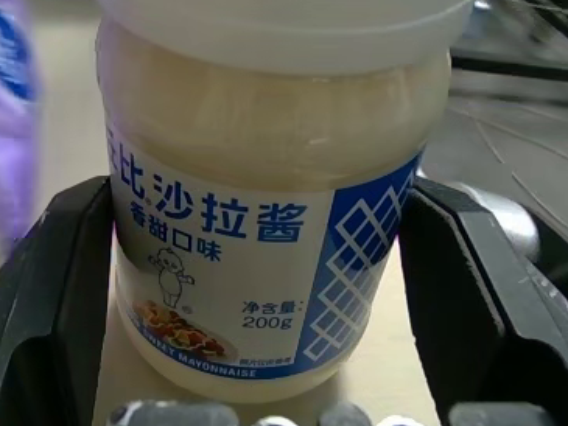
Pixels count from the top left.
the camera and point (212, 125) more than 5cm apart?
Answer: Yes
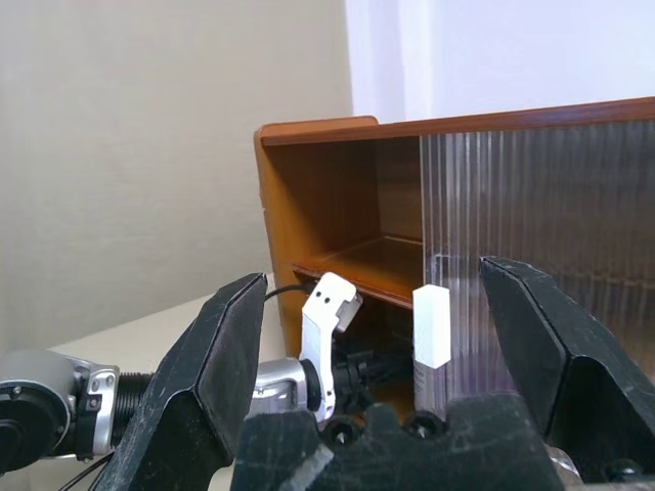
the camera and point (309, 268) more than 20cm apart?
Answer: Yes
